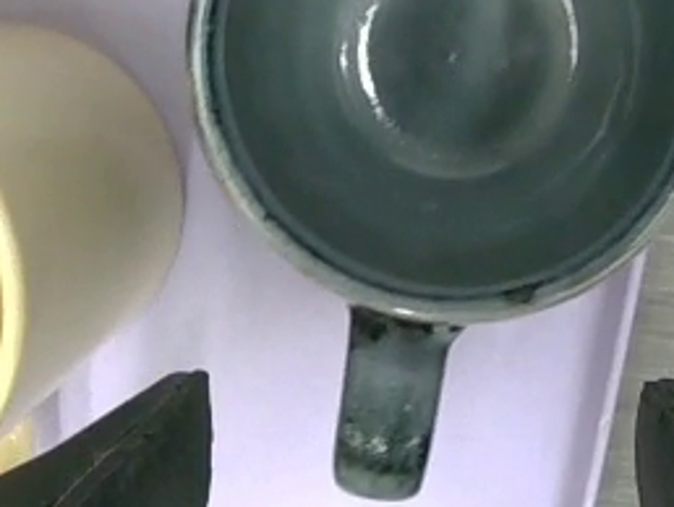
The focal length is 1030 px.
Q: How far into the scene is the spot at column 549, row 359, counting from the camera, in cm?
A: Its depth is about 24.7 cm.
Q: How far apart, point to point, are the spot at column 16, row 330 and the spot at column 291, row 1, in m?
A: Looks like 0.069 m.
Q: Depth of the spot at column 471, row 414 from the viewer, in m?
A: Somewhere near 0.253 m.
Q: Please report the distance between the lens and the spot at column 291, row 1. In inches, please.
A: About 6.9 in.
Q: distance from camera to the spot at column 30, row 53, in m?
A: Somewhere near 0.207 m.
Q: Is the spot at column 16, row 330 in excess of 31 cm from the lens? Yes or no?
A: No.
